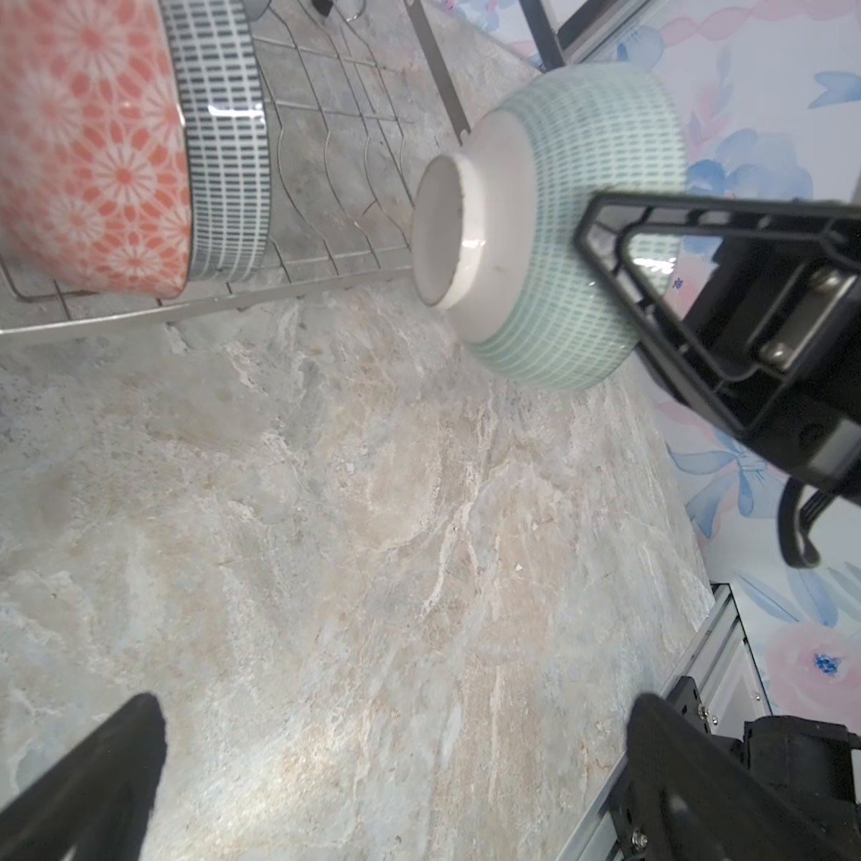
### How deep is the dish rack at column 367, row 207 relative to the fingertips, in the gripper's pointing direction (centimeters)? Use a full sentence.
The approach depth from the fingertips to the dish rack at column 367, row 207 is about 34.5 centimeters.

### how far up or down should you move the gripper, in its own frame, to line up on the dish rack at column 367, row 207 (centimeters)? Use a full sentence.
In the gripper's own frame, the vertical correction needed to align with the dish rack at column 367, row 207 is 7.1 centimeters up.

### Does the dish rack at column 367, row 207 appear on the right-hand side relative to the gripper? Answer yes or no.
No.

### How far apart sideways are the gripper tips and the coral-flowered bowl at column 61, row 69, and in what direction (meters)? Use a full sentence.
To be in line with the coral-flowered bowl at column 61, row 69, the fingertips should slide 0.076 meters to the left.

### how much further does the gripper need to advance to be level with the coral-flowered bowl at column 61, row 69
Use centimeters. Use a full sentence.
The remaining forward travel before the fingers are even with the coral-flowered bowl at column 61, row 69 is 7.4 centimeters.

